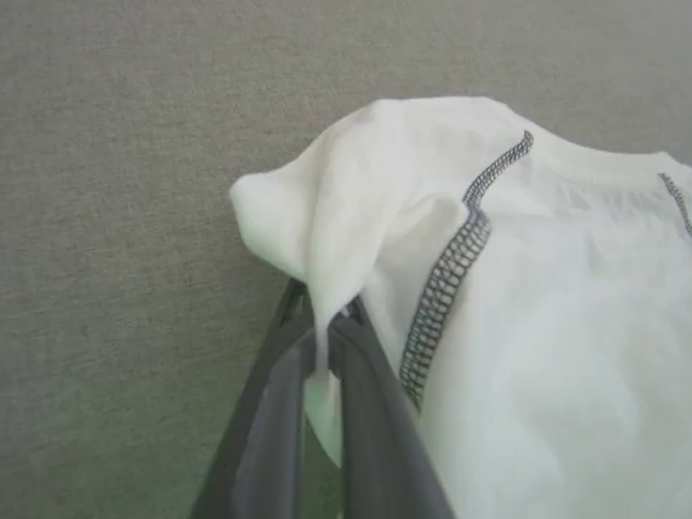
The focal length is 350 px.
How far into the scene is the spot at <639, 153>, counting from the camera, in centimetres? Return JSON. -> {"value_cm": 25.0}
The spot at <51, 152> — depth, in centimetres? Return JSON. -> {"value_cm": 11.7}
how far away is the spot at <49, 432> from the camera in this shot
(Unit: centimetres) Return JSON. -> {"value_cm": 9.5}
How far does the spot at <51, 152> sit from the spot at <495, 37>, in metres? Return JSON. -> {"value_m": 0.264}
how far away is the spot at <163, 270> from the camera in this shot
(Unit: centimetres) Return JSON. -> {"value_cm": 11.9}
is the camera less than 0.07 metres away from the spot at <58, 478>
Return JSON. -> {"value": false}
